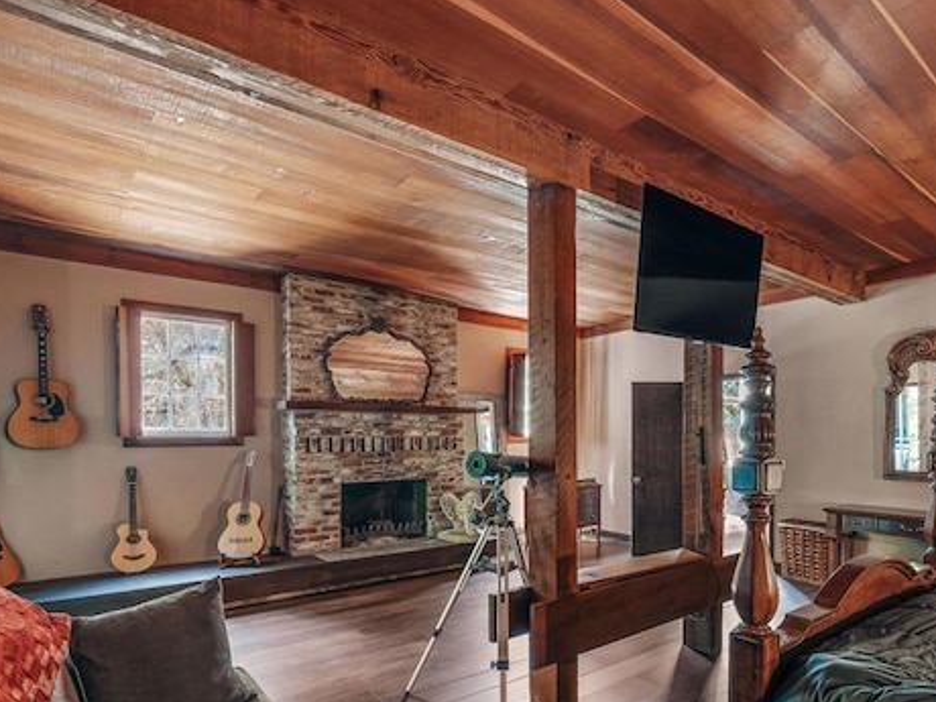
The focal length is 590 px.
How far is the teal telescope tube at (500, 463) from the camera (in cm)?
252.0
